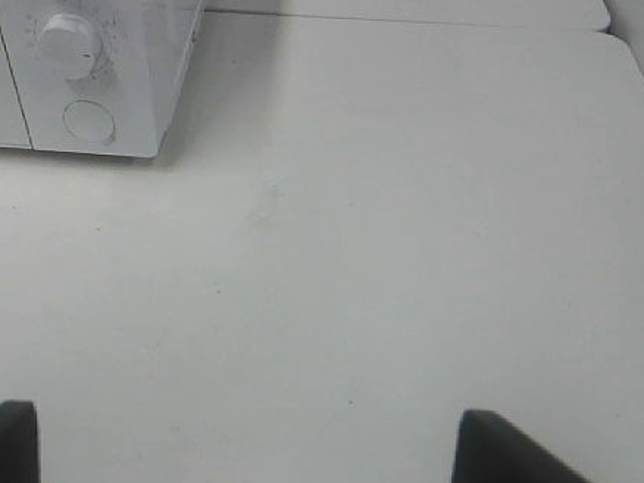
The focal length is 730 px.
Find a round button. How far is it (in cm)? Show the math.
Position in the image: (87, 120)
Edges: (63, 115), (115, 127)
Apparent size = sqrt((115 - 63)**2 + (127 - 115)**2) = 53 px
True size ~ 3.6 cm
Depth = focal length * true size / apparent size = 730 * 3.6 / 53 = 49.6 cm
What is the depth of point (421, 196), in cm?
52.2
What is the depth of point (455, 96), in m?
0.603
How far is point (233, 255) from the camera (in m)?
0.482
